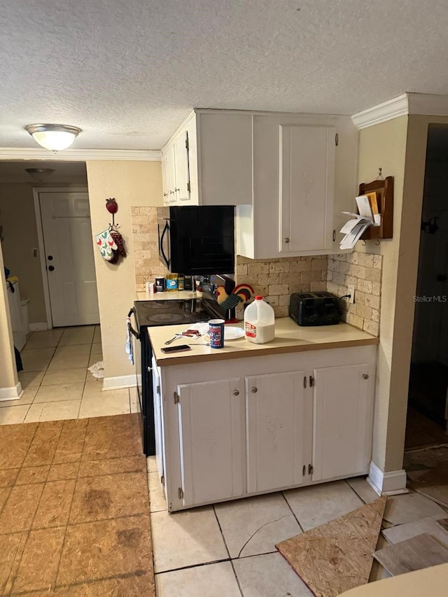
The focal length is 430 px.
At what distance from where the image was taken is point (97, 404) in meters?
3.63

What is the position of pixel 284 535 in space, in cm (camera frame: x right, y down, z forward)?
(30, 118, 213)

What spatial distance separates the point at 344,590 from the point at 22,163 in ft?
13.5

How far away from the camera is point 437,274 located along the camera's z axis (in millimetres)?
3682

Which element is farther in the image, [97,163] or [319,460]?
[97,163]

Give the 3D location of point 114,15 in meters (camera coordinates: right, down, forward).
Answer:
(-0.29, -0.75, 1.13)

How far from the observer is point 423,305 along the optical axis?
3.85m

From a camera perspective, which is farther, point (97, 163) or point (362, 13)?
point (97, 163)

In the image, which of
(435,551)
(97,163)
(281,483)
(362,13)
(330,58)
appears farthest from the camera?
(97,163)

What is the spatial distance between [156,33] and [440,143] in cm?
246

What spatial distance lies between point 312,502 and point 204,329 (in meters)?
1.14

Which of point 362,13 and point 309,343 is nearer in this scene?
point 362,13

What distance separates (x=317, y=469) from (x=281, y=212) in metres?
1.49

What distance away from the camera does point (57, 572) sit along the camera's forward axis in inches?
75.7

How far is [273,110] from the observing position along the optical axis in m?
2.27

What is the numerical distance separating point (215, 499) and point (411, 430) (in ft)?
5.26

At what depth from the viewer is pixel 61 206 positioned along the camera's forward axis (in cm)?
586

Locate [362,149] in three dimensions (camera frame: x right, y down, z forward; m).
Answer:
(0.80, -0.86, 2.46)

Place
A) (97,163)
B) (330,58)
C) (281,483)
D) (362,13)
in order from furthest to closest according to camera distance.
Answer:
(97,163) > (281,483) > (330,58) > (362,13)

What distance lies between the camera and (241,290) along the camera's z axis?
274 cm

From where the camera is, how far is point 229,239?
2.78 m

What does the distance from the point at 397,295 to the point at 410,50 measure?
46.8 inches

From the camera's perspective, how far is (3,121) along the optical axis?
2.38m
